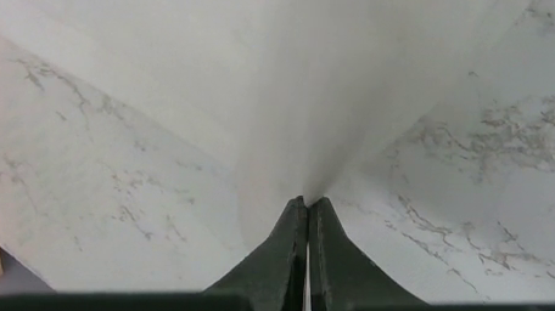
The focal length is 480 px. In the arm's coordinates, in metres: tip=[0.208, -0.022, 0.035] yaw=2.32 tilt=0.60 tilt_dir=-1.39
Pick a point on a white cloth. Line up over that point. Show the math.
White cloth: pixel (285, 5)
Where the gripper would land: (347, 164)
Offset right in the image ≈ -0.022 m
Offset up in the image ≈ 0.054 m
Image right, in the arm's axes = (cos(yaw), sin(yaw)) = (cos(2.32), sin(2.32)) = (-0.681, 0.732)
Image up, in the arm's axes = (-sin(yaw), cos(yaw)) = (-0.732, -0.681)
Move = offset right * image right + offset up * image up = -0.022 * (-0.681, 0.732) + 0.054 * (-0.732, -0.681) = (-0.025, -0.053) m
Goal = tip + move = (0.208, -0.022) + (-0.025, -0.053) = (0.183, -0.075) m
Length of the move = sqrt((-0.025)^2 + (-0.053)^2) = 0.059 m
Already lined up (within 0.02 m)? 0.059 >= 0.02, so no
